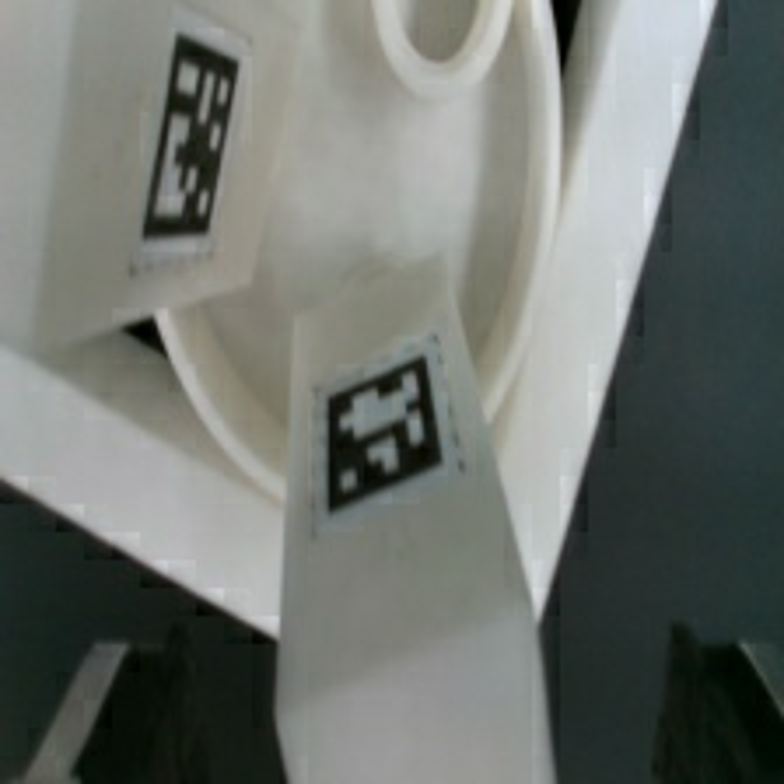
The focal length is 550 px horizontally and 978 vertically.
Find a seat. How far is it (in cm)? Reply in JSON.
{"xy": [334, 316], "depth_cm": 12.1}
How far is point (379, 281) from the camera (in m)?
0.12
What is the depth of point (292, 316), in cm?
15.4
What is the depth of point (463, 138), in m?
0.15
